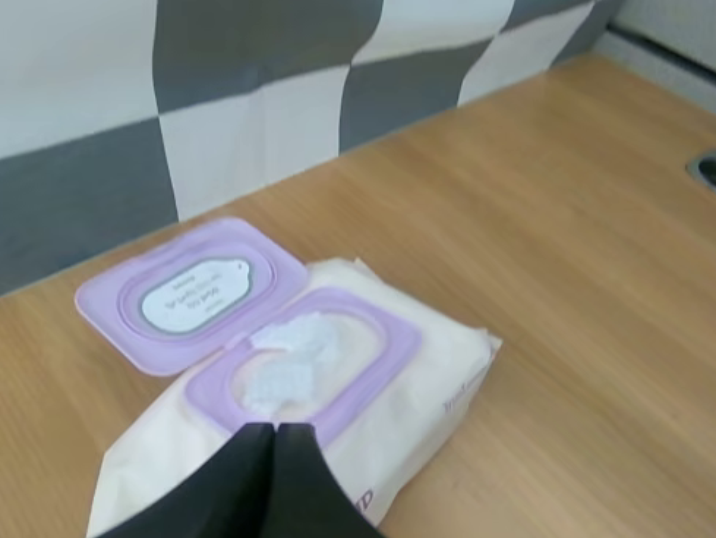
[request] From the spot at (400,311), how far is the lid at pixel (192,296)?
[reply] 4.4 in
[request] Camera distance of the pack at pixel (416,387)?
[reply] 11.2 in
[request] Which of the spot at (530,219) and the lid at pixel (192,296) is the camera farther from?
[reply] The spot at (530,219)
[request] Let me know the depth of the spot at (270,352).
[reply] 10.9 in
[request] What depth does the camera see the spot at (398,22) at?
[reply] 16.7 in
[request] In terms of depth, which comes first from the camera: the spot at (687,468) or the spot at (381,471)?
[reply] The spot at (381,471)
[request] Tell me the distance from the viewpoint to the spot at (22,414).
[reply] 12.8 in
